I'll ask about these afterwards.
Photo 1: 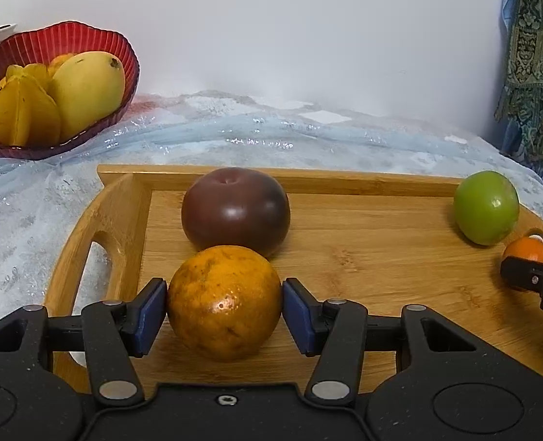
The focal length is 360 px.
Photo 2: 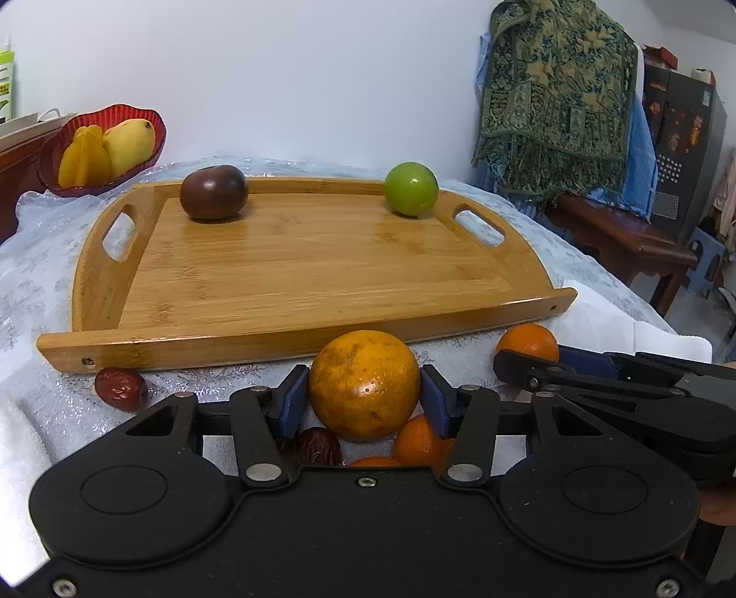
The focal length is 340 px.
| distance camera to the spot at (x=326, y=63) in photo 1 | 23 inches |
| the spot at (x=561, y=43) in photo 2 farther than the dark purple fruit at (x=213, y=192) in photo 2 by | 13 inches |
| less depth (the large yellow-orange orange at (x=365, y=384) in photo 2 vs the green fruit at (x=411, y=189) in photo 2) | the large yellow-orange orange |
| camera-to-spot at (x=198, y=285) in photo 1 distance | 5 inches |
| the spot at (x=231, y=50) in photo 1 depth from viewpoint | 21 inches |
